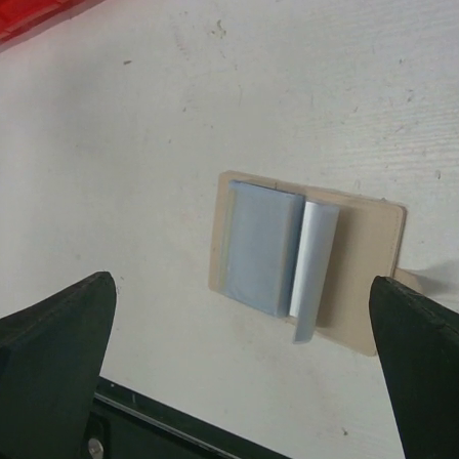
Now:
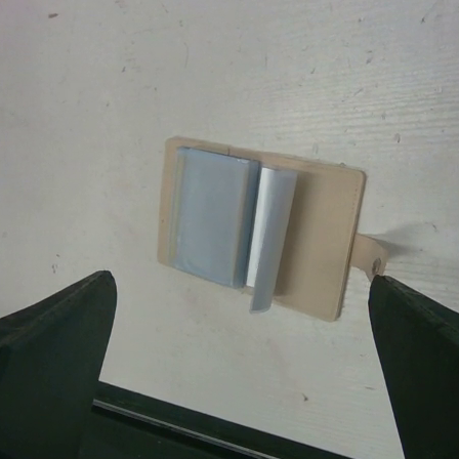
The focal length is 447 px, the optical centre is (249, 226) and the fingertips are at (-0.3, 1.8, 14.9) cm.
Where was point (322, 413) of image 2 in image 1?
[360, 449]
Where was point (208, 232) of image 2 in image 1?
[255, 261]
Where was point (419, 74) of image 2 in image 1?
out of view
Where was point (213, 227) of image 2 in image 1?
[259, 257]
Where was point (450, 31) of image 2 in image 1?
out of view
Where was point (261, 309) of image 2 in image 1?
[304, 340]
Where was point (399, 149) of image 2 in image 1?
[439, 185]
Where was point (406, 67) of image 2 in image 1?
[446, 105]
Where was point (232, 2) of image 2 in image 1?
[281, 47]
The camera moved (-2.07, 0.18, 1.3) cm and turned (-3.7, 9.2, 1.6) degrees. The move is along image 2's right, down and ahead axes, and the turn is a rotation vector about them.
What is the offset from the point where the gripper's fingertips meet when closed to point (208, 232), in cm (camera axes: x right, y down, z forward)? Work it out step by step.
Same point in image 1: (255, 261)
Lens distortion: small
With the camera's turn undone = (255, 261) rotated by (3.7, -9.2, -1.6) degrees = (183, 233)
Parallax in x = 183 - 208 = -25 px
Pixels from centre = 183 - 249 = -66 px
Depth = (focal length * move right - pixels from centre * move ahead) / parallax = (447 * (-2.07) - (-66) * 1.3) / (-25) = (-925.29 - (-85.8)) / (-25) = -839.49 / (-25) = 33.6 cm
Right of the camera = (x - centre x) * depth / focal length = (208 - 249) * 33.6 / 447 = -3.1 cm
Down from the camera = (y - centre y) * depth / focal length = (232 - 226) * 33.6 / 447 = 0.5 cm
From the fingertips = (right, down, depth) - fingertips = (-3.1, 0.5, 33.6) - (-0.3, 1.8, 14.9) = (-2.8, -1.3, 18.7) cm
Between the fingers? no
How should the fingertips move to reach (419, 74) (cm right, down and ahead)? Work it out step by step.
Same point in image 1: out of view, so can't triangulate
Estimated depth ≈ 26.0 cm
Right of the camera ≈ 10.0 cm
Down from the camera ≈ -9.0 cm
From the fingertips = (right, down, depth) - fingertips = (10.0, -9.0, 26.0) - (-0.3, 1.8, 14.9) = (10.3, -10.8, 11.1) cm
Between the fingers? no
